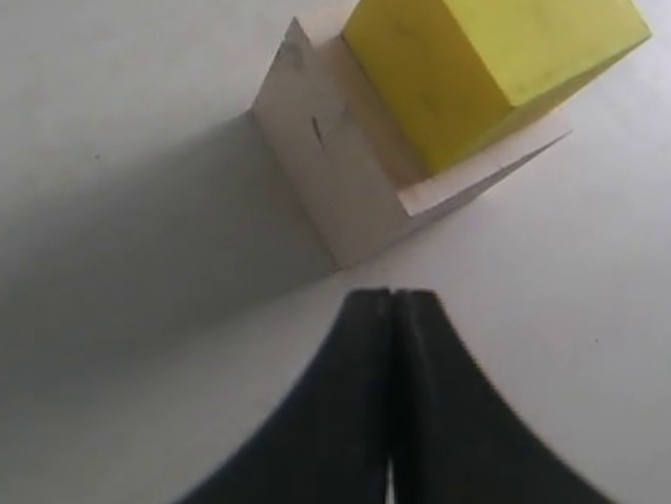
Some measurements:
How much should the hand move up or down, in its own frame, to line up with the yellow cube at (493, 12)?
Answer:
0.026 m up
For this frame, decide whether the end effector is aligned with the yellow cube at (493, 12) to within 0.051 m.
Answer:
yes
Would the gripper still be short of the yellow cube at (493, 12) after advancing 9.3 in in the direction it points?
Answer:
no
